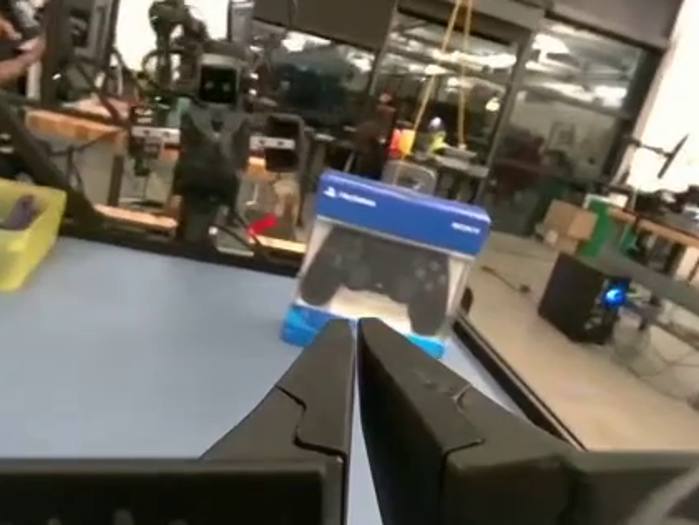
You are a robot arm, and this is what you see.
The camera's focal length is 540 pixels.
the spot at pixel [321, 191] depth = 0.53 m
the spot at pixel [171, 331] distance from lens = 0.53 m
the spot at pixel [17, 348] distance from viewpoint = 0.43 m
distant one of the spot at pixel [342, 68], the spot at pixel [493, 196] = the spot at pixel [493, 196]
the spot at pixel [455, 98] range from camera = 4.80 m
